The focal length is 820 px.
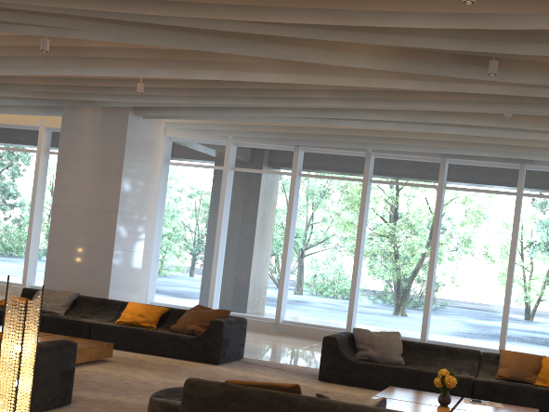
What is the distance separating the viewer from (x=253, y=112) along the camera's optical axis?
40.8ft

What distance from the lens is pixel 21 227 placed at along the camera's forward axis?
17.6m

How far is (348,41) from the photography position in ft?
24.4

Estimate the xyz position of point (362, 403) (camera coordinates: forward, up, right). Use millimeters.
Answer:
(5776, -1404, 627)

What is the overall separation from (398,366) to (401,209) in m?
5.50

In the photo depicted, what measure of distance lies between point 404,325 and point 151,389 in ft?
23.7

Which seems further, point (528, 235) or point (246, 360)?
point (528, 235)

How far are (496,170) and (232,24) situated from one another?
8078mm

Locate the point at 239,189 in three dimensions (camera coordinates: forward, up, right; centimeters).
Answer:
(1601, 32, -67)

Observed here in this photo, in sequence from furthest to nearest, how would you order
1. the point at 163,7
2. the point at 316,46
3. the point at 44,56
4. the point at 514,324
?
1. the point at 514,324
2. the point at 44,56
3. the point at 316,46
4. the point at 163,7

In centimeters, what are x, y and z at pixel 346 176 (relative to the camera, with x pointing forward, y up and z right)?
(1532, 55, 133)

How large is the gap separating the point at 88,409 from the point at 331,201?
877cm

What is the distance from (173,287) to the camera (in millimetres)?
16301

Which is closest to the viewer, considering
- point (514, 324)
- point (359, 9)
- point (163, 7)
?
point (359, 9)

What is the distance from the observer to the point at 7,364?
5875mm

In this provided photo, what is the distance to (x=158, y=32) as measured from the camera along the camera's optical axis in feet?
27.3

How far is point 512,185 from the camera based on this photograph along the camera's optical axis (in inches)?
562

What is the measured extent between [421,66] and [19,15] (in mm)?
3974

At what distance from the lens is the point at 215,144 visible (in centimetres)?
1626

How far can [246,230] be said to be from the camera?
15.9 metres

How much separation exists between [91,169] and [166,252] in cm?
296

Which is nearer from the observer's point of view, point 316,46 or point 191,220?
point 316,46

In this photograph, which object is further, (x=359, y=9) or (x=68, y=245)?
(x=68, y=245)
